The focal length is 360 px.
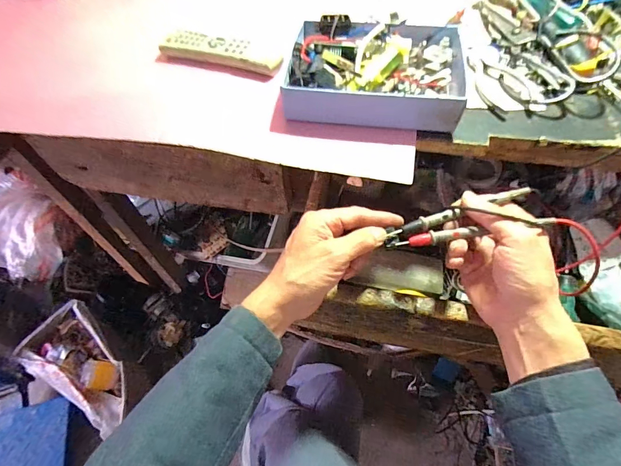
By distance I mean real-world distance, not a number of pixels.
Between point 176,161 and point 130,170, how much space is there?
0.10 metres

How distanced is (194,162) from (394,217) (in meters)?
0.30

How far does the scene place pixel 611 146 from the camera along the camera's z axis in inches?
13.92

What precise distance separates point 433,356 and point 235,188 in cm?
77.3

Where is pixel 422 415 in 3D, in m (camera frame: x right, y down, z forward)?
(0.295, 0.485, 0.962)

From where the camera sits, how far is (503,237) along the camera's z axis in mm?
310

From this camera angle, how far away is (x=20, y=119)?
52.0 cm

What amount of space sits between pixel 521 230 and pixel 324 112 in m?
0.22

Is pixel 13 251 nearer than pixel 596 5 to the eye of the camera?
No

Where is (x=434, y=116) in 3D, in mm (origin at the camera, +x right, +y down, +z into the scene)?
(122, -115, 354)

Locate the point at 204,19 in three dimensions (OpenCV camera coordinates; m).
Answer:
(-0.193, -0.388, 0.638)

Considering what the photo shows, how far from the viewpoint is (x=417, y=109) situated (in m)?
0.35

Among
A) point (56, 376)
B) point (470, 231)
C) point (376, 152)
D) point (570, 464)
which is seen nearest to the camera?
point (570, 464)

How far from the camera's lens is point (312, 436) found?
44.5 cm

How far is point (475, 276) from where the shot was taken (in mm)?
346

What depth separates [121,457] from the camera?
9.99 inches

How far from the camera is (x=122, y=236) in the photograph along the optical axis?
937 mm

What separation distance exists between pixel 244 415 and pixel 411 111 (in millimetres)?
317

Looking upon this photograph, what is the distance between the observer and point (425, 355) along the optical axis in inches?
39.86

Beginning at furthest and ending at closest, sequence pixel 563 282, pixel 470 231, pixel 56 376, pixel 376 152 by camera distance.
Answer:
pixel 56 376 > pixel 563 282 > pixel 376 152 > pixel 470 231

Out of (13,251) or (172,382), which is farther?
(13,251)

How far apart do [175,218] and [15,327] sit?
22.09 inches

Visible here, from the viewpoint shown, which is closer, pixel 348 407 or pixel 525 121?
pixel 525 121
